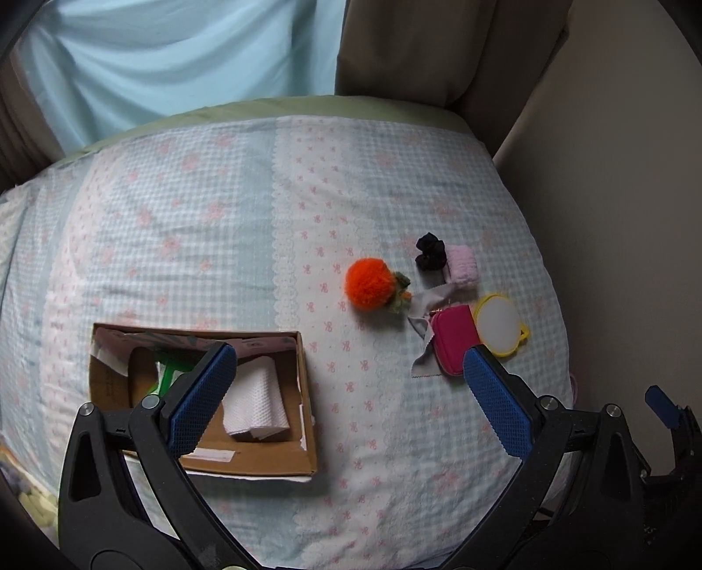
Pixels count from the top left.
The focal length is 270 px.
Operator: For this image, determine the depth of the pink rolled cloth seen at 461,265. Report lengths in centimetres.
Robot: Around 41.2 cm.
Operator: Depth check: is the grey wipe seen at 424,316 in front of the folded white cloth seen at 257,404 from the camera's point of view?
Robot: Nope.
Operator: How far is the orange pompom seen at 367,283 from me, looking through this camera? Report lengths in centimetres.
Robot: Around 36.4 cm.
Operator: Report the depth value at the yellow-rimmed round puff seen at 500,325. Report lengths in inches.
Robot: Around 15.7 in.
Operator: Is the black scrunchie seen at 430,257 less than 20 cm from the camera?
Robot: Nope.
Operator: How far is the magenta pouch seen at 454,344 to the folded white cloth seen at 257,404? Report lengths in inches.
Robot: Around 11.1 in.
